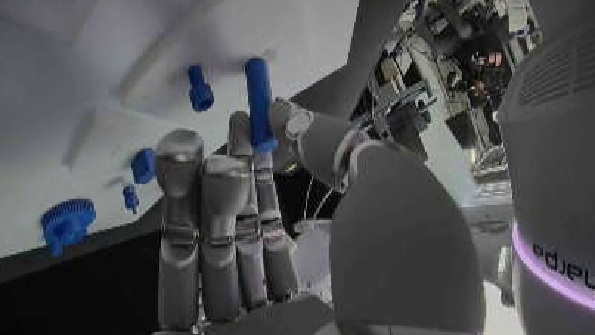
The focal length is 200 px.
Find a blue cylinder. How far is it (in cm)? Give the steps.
Pixel: (263, 139)
Endpoints: (256, 57), (265, 151)
Apparent span = √((265 − 256)² + (151 − 57)²) = 94 px
Actual span ≈ 5.3 cm
Depth = focal length × actual span / apparent span = 200 × 5.3 / 94 = 11.3 cm
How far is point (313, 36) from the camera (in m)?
0.14
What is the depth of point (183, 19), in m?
0.07
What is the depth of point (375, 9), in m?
0.15
